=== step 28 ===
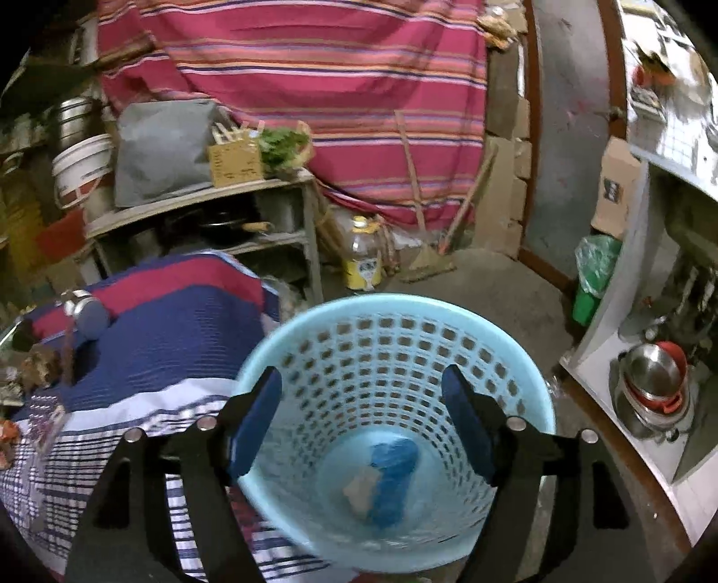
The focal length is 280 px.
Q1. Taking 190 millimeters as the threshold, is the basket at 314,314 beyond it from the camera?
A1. Yes

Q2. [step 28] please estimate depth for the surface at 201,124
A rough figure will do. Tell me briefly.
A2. Around 601 millimeters.

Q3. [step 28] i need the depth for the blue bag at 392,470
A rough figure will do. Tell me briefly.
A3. 312 millimeters from the camera.

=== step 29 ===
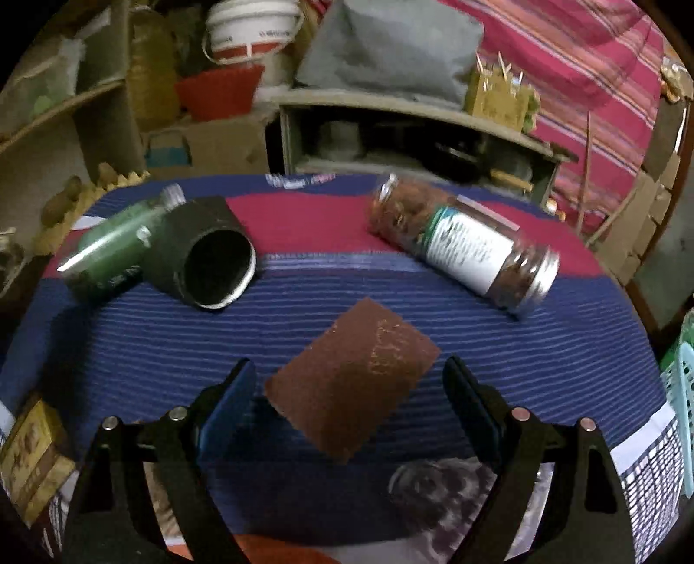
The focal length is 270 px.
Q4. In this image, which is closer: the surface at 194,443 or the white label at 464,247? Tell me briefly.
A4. The surface at 194,443, I think.

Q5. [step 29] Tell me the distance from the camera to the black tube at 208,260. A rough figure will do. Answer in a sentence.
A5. The black tube at 208,260 sits about 156 millimeters away.

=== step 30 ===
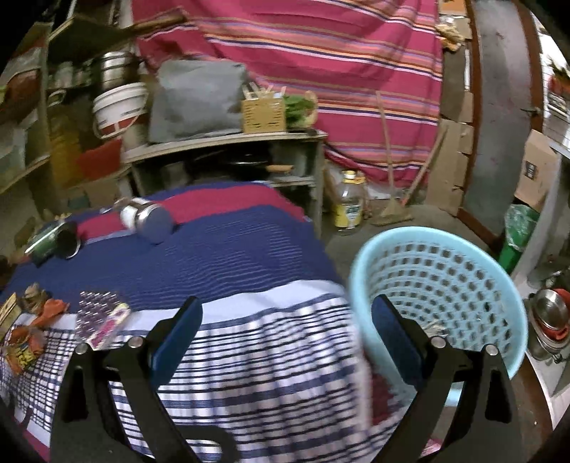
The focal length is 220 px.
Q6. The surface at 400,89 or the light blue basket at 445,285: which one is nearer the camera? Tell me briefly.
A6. The light blue basket at 445,285, I think.

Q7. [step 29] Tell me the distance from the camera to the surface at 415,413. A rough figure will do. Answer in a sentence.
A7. The depth is 128 millimeters.

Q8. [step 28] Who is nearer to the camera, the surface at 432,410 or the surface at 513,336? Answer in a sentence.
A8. The surface at 432,410 sits closer.

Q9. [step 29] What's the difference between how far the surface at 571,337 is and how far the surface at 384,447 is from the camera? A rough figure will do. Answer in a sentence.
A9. The gap is 45 millimeters.

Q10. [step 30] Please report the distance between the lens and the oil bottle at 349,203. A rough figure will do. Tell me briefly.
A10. About 1084 millimeters.

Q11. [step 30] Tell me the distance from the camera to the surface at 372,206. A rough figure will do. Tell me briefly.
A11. About 1329 millimeters.

